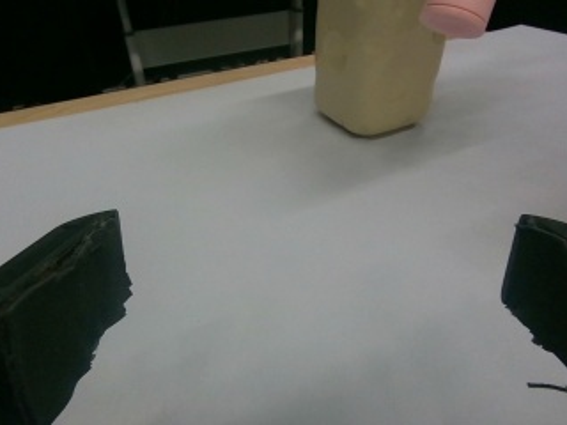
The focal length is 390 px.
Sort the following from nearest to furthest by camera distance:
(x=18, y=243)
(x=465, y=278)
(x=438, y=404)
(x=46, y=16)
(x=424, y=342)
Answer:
(x=438, y=404) → (x=424, y=342) → (x=465, y=278) → (x=18, y=243) → (x=46, y=16)

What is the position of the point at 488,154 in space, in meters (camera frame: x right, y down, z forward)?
(0.162, -0.046, 0.305)

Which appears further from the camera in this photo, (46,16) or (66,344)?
(46,16)

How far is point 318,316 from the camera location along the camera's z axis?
189 millimetres

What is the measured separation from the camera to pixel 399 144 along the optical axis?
32.0 centimetres

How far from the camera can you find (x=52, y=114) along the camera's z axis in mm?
422

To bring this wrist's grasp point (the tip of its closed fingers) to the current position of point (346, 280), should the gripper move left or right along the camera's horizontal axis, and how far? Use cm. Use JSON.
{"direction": "right", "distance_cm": 2.5}

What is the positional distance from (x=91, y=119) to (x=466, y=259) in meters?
0.344

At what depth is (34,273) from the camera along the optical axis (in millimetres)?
62

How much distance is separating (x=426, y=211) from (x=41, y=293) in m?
0.231

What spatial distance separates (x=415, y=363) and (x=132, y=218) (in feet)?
0.610

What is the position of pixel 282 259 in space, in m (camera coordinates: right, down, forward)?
(-0.001, 0.027, 0.218)

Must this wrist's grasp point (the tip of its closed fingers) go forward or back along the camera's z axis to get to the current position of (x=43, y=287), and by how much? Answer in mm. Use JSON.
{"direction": "back", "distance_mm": 53}

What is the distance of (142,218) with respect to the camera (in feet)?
0.814

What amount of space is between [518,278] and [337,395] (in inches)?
3.89

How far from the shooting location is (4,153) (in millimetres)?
317

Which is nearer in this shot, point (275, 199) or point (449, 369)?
point (449, 369)

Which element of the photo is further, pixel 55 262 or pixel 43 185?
pixel 43 185

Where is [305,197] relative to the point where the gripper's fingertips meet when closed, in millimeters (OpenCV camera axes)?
(7, -18, 150)

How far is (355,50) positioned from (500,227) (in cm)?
15.8

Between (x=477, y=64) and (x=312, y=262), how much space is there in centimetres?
39.4

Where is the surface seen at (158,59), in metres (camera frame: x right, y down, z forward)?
(-0.538, -0.661, 1.644)

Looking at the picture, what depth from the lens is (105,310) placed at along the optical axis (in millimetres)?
78

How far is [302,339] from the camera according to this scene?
0.179 m

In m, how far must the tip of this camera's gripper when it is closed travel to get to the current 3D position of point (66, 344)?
0.068

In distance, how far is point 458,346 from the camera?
0.574 feet

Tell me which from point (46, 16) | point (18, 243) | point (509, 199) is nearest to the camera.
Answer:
point (18, 243)
